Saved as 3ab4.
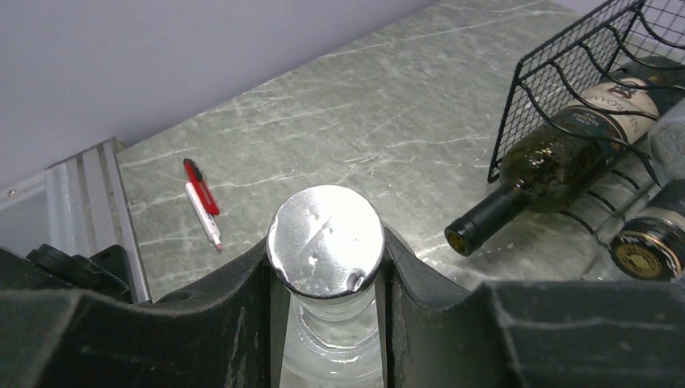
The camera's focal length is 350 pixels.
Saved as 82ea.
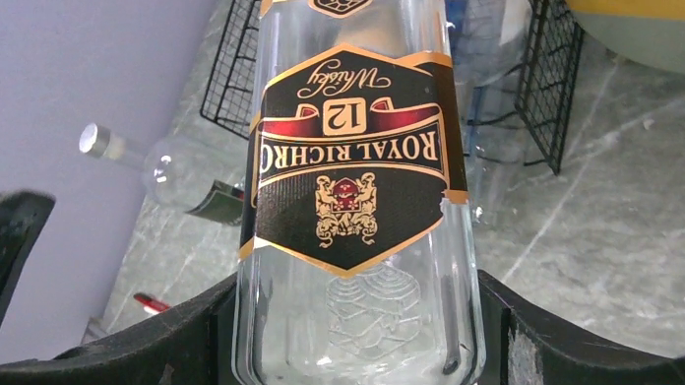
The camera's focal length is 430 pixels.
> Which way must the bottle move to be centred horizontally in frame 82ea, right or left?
right
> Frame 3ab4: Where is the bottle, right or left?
right
